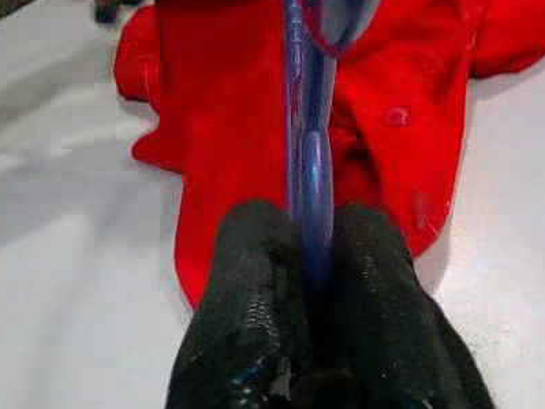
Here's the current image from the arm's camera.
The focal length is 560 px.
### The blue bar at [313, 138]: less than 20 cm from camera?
Yep

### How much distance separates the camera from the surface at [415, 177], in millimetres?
234 mm

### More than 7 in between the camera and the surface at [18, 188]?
Yep

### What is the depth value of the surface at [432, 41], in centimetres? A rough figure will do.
30 cm

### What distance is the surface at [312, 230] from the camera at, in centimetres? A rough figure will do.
8 cm

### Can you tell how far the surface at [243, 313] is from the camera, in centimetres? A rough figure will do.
6 cm

